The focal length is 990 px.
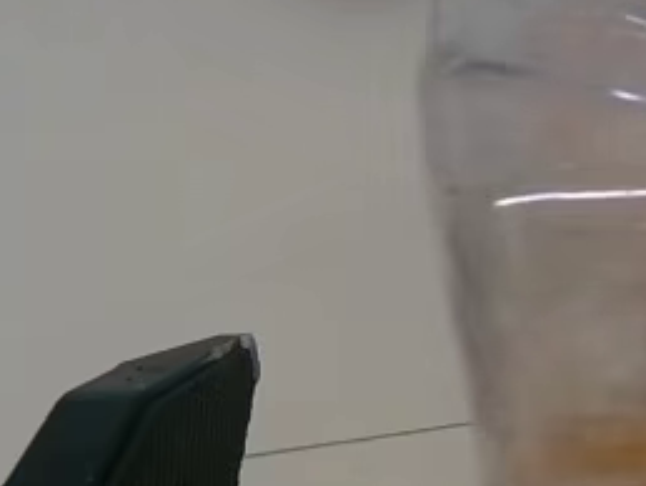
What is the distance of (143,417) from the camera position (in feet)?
0.254

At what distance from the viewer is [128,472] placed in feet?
0.237

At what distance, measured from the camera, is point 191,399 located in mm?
85

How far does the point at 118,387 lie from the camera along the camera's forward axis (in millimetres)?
82
